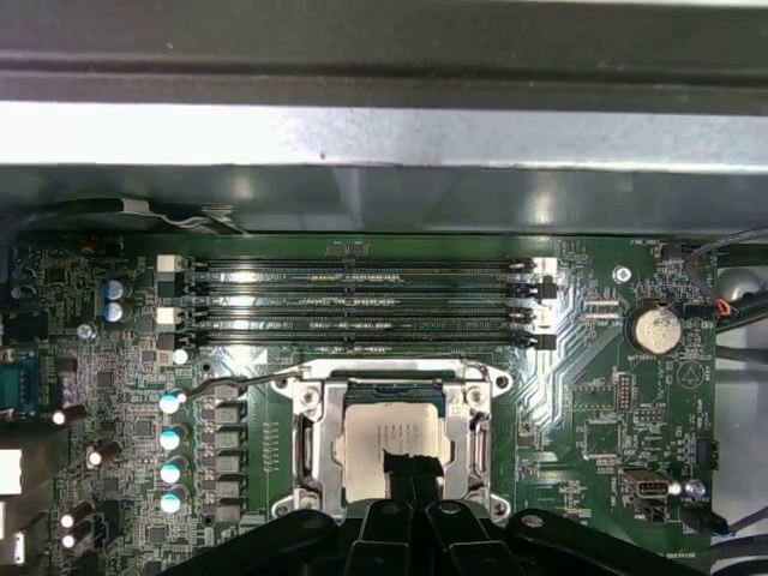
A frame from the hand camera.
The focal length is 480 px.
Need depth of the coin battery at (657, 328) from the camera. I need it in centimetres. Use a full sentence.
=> The camera sees the coin battery at (657, 328) at a depth of 20.4 centimetres.
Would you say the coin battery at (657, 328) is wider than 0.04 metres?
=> No
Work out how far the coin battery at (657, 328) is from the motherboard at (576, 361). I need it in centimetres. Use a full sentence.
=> The distance separating the coin battery at (657, 328) and the motherboard at (576, 361) is roughly 3.7 centimetres.
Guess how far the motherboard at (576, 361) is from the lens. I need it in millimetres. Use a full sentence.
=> The motherboard at (576, 361) appears at a camera distance of 209 millimetres.
